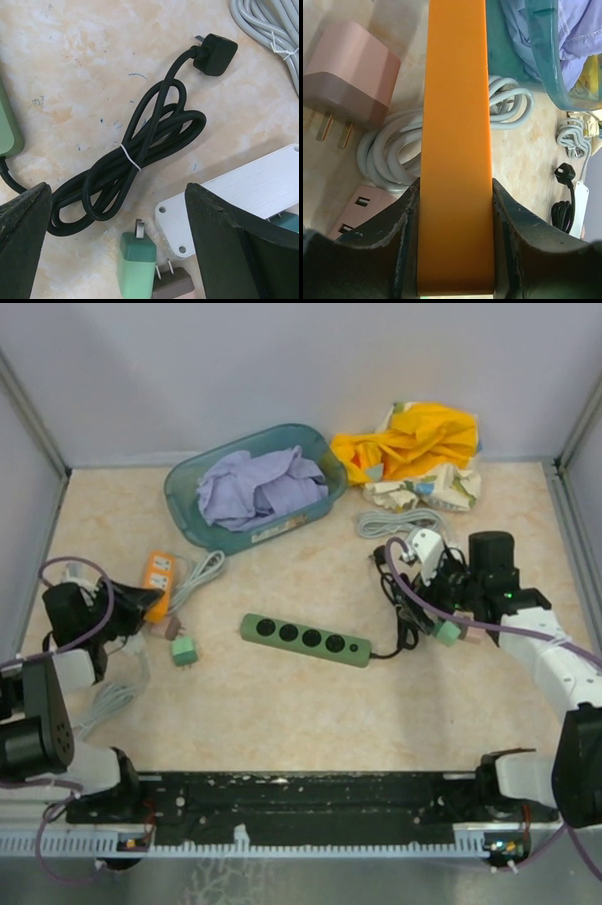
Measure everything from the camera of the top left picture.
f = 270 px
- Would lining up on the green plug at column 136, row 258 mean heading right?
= Yes
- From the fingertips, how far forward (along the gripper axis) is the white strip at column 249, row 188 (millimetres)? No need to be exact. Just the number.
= 48
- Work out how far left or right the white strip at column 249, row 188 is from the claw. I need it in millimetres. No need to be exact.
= 112 right
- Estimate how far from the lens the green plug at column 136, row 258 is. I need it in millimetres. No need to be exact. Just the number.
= 217
